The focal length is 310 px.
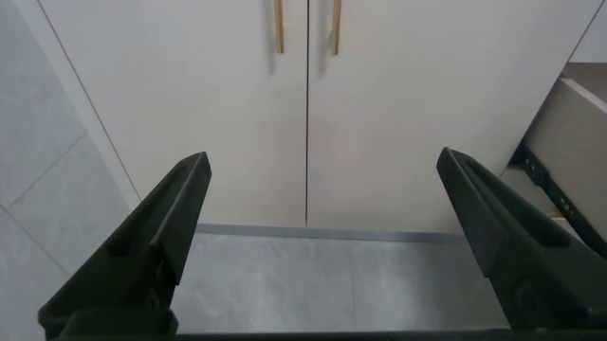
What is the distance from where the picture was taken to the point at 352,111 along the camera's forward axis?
51.5cm

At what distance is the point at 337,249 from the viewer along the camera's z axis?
0.811 metres

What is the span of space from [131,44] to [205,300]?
22.01 inches

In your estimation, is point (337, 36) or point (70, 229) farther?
point (70, 229)

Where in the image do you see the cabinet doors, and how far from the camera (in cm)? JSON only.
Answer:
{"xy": [398, 113], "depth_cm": 51.3}

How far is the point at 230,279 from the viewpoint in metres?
0.755

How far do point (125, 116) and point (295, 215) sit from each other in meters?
0.395

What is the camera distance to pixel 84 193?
0.574 meters

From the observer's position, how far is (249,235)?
0.845m

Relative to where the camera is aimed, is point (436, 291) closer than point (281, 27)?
No

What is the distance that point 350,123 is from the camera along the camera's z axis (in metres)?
0.533

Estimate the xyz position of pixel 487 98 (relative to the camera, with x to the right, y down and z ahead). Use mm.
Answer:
(297, -123, 486)

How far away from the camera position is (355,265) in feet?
2.548

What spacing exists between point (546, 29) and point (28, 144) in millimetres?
764

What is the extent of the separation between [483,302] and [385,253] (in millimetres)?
243

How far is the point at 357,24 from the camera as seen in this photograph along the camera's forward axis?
42.2 cm

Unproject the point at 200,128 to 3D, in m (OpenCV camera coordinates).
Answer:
(-0.183, -0.085, 0.555)

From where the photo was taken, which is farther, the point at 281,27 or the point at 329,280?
the point at 329,280
